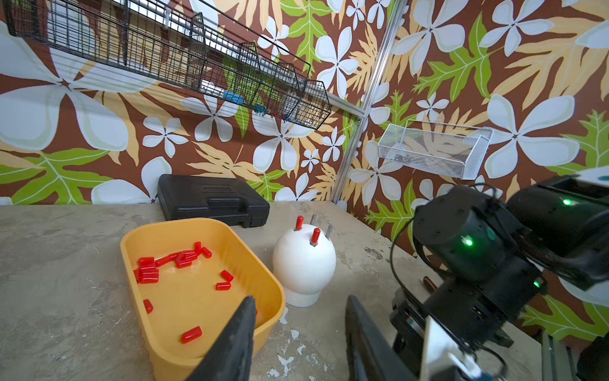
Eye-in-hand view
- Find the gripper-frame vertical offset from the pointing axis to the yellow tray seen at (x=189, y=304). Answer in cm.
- 19.8cm down
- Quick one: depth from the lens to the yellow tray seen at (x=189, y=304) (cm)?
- 31.3cm
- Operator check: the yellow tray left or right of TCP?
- left
